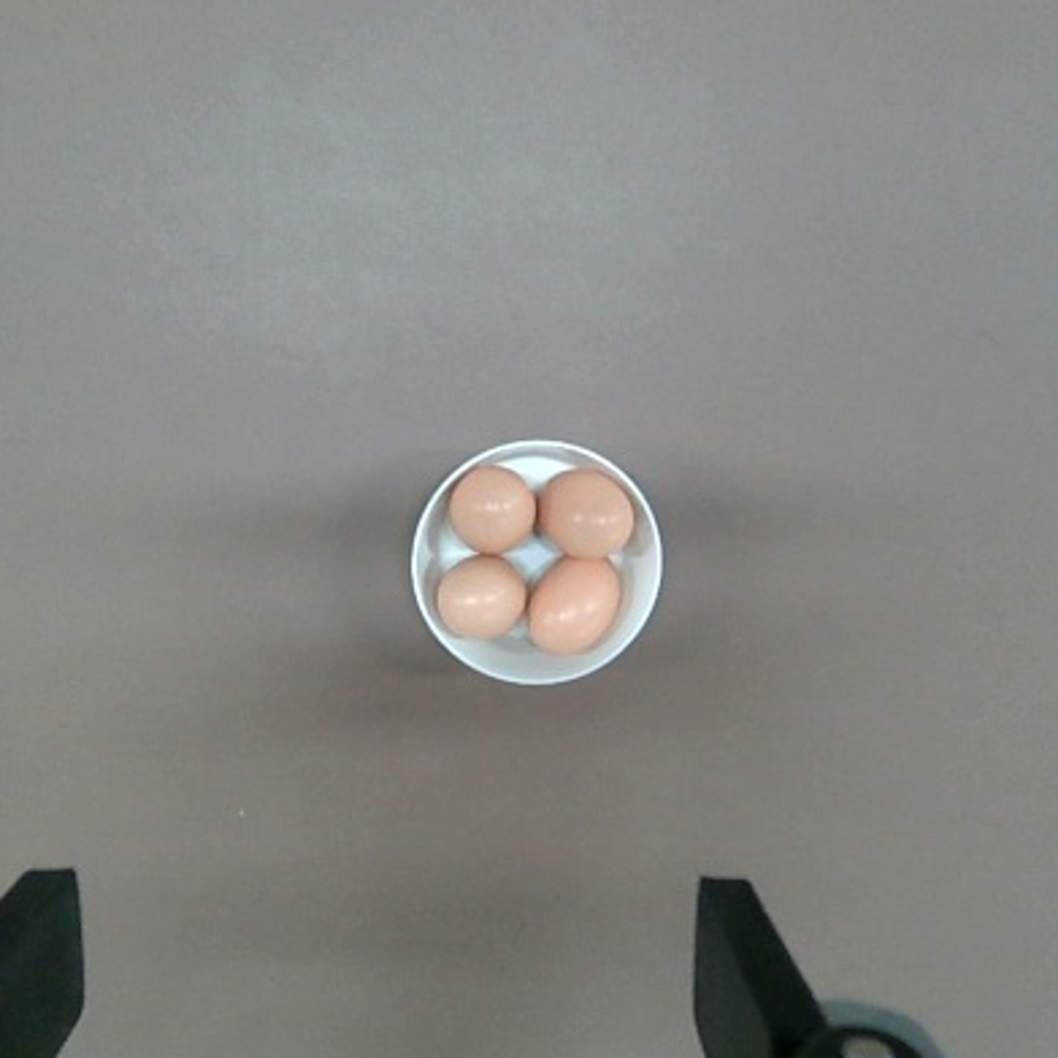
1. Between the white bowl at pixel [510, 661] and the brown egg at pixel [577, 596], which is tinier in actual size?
brown egg
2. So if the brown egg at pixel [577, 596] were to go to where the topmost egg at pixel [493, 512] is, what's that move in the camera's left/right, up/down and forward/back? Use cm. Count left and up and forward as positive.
4.0, 4.0, -1.0
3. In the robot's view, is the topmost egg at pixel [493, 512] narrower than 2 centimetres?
No
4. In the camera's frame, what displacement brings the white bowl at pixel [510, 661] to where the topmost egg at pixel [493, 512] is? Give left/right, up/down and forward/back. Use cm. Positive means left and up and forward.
0.9, 7.3, -2.7
